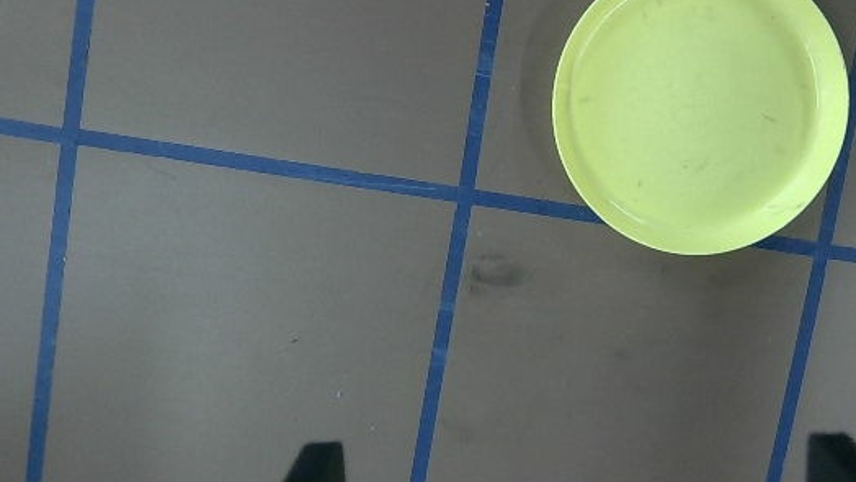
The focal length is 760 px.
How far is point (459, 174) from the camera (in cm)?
47.6
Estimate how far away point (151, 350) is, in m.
0.48
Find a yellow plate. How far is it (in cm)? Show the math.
Location: (699, 87)
Endpoints: (554, 103), (847, 103)
Apparent span = 847 - 554 = 293 px
Real span ≈ 18.3 cm
Depth = focal length × real span / apparent span = 760 × 18.3 / 293 = 47.5 cm
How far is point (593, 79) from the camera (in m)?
0.47
